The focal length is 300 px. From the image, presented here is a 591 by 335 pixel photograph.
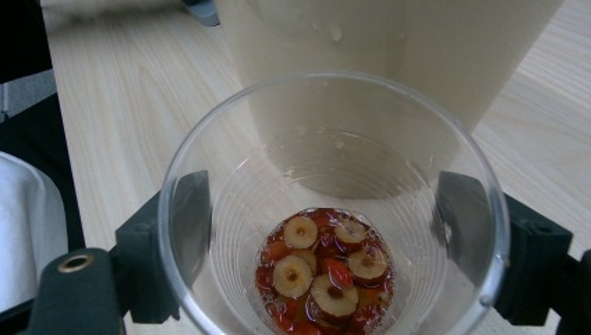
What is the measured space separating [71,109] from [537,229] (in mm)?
284

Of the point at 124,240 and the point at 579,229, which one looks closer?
the point at 124,240

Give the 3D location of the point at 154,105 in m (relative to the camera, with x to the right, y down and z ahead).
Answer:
(-0.105, -0.046, 0.226)

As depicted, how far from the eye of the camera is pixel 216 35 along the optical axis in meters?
0.275

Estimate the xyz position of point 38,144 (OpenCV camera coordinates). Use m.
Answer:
(-0.268, -0.024, 0.313)

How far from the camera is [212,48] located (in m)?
0.264

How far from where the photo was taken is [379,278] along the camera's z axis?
9.4cm

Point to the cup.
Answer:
[328,203]

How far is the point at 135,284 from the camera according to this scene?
6.7 centimetres

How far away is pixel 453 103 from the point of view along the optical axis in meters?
0.113

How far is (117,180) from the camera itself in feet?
0.614

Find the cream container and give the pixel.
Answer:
(390,56)

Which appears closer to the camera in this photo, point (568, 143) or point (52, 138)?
point (568, 143)

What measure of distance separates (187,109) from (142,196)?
0.073m

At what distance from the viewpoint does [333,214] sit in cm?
11.0

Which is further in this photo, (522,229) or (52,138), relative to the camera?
(52,138)

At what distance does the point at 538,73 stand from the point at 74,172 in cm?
32.1

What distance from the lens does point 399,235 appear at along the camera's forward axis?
12.9cm

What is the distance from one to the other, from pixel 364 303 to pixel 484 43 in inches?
3.70
